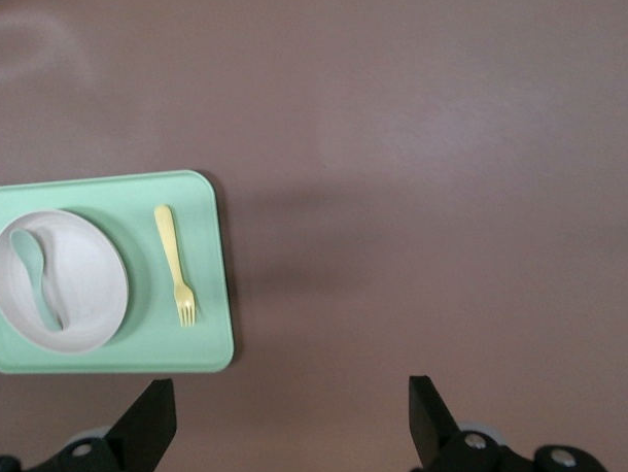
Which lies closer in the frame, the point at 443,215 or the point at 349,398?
the point at 443,215

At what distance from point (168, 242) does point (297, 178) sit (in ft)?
0.611

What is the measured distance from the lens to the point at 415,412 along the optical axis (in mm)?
138

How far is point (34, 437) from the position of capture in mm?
605

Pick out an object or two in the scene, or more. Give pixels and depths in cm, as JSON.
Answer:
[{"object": "fork", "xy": [175, 263], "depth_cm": 51.6}, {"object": "plate", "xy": [84, 288], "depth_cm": 54.2}, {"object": "tray", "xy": [208, 329], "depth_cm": 52.9}]

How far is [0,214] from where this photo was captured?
0.544 metres

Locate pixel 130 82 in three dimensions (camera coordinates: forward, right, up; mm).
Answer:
(490, -226, 188)

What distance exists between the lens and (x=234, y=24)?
1.510ft

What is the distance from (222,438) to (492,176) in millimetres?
495

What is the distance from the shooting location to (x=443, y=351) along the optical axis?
1.612 feet

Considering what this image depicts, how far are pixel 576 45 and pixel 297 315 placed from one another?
0.436 meters

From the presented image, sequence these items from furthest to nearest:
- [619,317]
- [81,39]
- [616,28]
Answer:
1. [81,39]
2. [619,317]
3. [616,28]

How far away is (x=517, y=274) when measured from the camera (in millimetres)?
463

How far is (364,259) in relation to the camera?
0.486 metres

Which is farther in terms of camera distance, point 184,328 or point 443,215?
point 184,328

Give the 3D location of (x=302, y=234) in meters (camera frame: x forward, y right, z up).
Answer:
(0.492, -0.015, 0.002)

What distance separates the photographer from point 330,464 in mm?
540

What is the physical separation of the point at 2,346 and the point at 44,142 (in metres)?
0.308
